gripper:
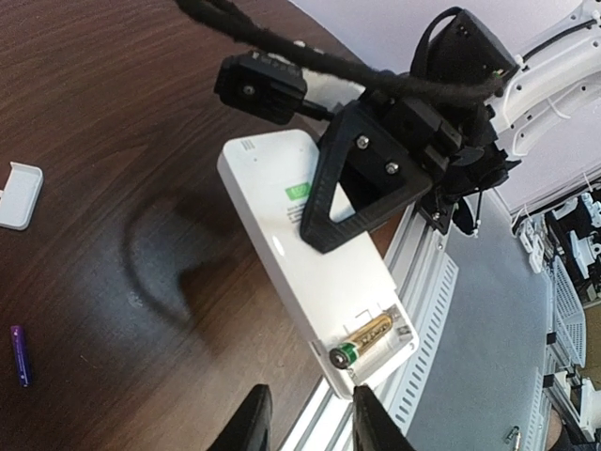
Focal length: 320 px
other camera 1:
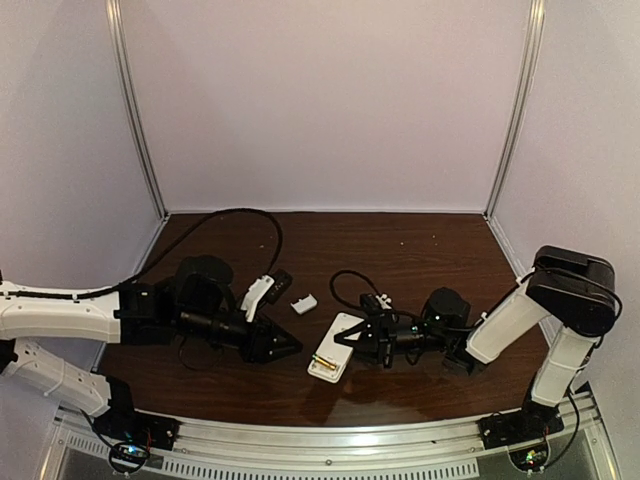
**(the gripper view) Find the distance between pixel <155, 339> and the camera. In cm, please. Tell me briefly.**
About 21.4 cm from the camera.

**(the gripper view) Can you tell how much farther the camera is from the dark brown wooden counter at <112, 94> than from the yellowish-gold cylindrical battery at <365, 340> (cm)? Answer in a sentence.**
My estimate is 13.3 cm.

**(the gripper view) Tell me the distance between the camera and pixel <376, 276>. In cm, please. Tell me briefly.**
15.3 cm.

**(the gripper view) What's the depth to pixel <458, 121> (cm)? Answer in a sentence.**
The camera is 24.3 cm from pixel <458, 121>.

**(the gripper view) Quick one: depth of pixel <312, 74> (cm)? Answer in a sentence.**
The depth is 18.0 cm.

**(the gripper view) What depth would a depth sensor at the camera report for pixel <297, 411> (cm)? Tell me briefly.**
Roughly 24.7 cm from the viewpoint.

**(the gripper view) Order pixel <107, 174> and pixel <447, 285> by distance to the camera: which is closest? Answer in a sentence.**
I'd say pixel <107, 174>.

